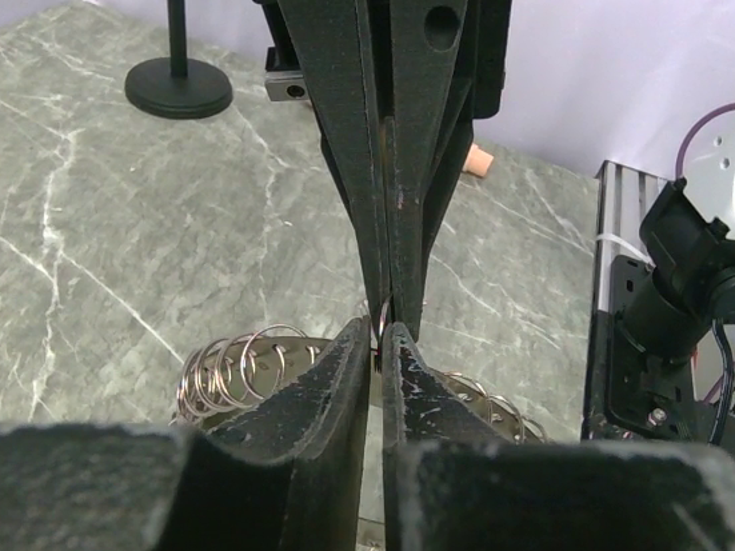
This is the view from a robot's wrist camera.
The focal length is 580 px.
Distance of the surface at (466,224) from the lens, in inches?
22.1 in.

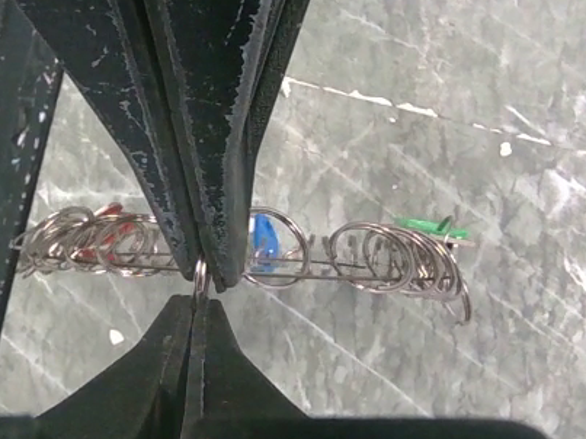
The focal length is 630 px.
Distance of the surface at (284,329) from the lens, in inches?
14.3 in.

